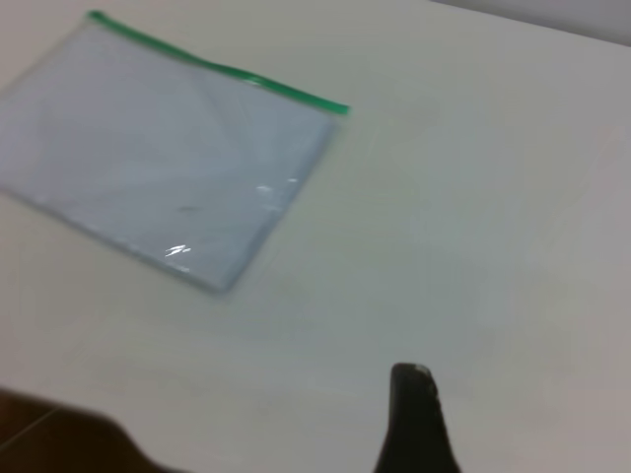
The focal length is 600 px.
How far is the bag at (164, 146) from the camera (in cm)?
61.2
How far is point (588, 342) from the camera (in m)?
0.50
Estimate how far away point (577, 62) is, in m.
0.68
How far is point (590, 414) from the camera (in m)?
0.47
